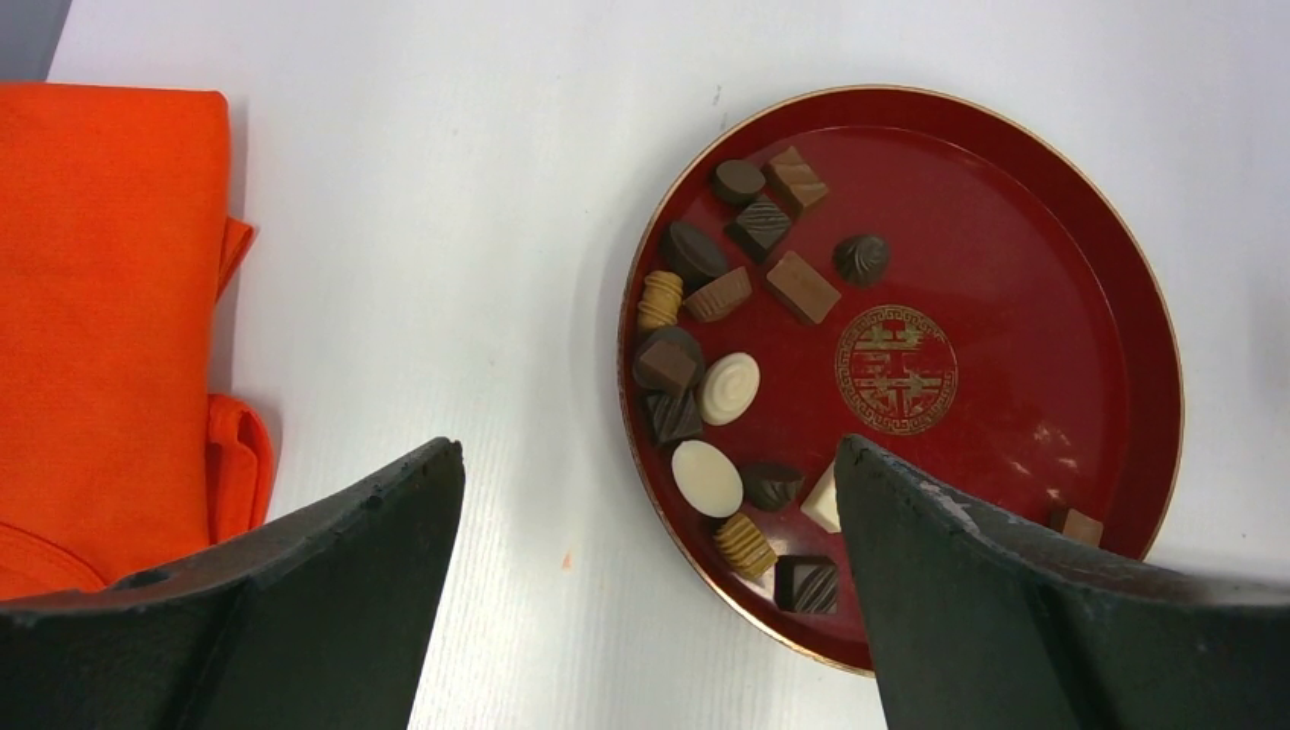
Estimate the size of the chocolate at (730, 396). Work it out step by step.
Real size ≈ 3.4 cm
Edge pixels: (730, 353), (730, 422)
Size in the image = 422 - 353 = 69 px
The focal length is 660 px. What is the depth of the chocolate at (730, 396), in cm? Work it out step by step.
Distance = focal length · real size / size in the image = 660 · 3.4 / 69 = 32.5 cm
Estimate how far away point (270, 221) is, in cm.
31.9
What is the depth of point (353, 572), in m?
0.094
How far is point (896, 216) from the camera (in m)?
0.365
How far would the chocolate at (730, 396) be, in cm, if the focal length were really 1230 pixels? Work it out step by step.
Distance = focal length · real size / size in the image = 1230 · 3.4 / 69 = 60.6 cm
